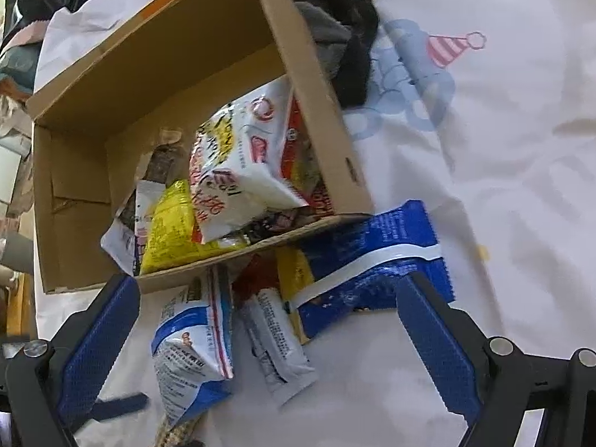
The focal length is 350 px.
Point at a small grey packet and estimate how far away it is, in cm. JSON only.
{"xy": [276, 347], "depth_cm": 21.1}
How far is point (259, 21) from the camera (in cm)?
26.6
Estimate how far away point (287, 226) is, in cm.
23.6
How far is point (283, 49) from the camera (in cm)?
17.7
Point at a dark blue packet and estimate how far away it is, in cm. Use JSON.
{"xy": [372, 251], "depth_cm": 18.8}
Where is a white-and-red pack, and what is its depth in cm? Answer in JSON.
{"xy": [249, 156], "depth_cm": 19.2}
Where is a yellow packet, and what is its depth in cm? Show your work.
Location: (169, 229)
Endpoints: (171, 185), (194, 262)
Span in the image = sqrt((194 - 171)^2 + (262 - 185)^2) = 80 px
True span: about 6.3 cm
Distance from the camera = focal length * true span / span in the image = 350 * 6.3 / 80 = 27.6 cm
